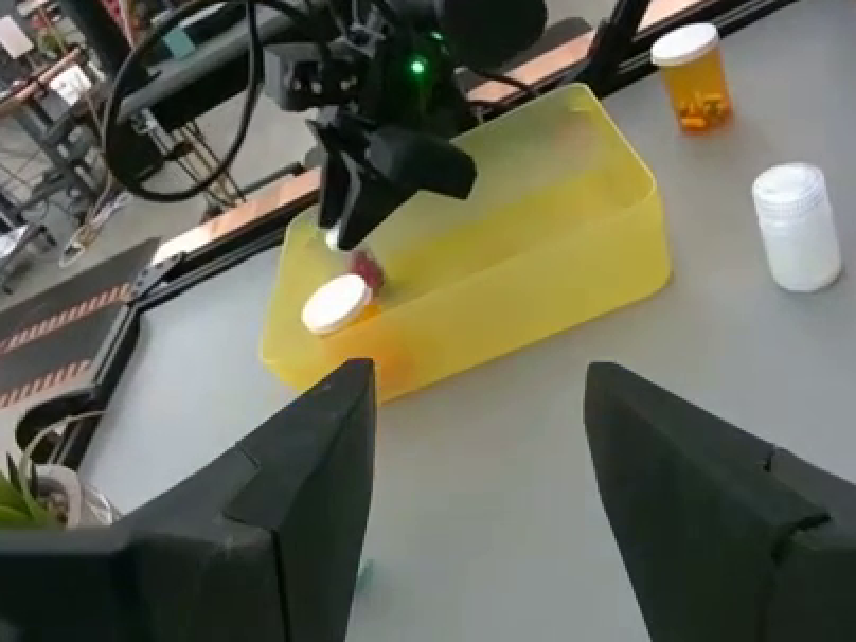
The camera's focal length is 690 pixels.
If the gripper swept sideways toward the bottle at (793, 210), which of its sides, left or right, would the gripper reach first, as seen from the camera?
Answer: Left.
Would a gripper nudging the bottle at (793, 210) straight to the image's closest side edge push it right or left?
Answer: Right.
